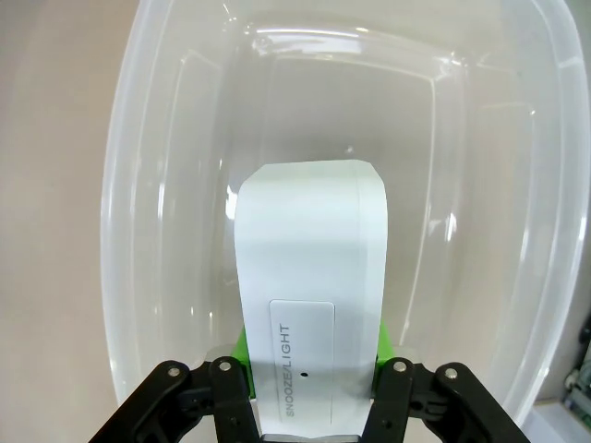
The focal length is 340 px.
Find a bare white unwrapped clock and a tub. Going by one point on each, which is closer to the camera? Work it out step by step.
Bare white unwrapped clock: at (309, 278), depth ≈ 9.4 cm
Tub: at (121, 232), depth ≈ 12.4 cm
Compare the depths: 9.4 < 12.4
Answer: bare white unwrapped clock
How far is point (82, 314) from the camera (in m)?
0.234
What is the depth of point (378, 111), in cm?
21.0
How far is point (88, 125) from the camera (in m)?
0.214
